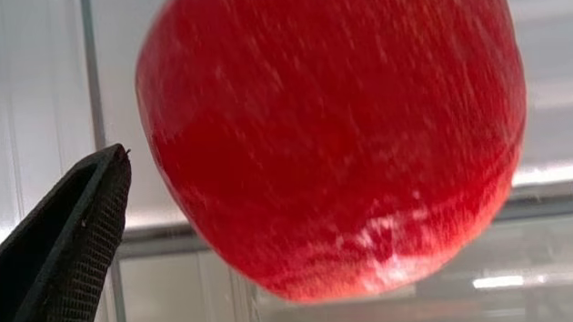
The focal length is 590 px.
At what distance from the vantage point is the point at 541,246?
0.22m

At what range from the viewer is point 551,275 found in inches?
8.47

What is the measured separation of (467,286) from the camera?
22.0 cm

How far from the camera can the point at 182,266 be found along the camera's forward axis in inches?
9.46

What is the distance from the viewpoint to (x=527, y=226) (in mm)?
218

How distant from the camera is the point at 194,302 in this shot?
0.24 meters
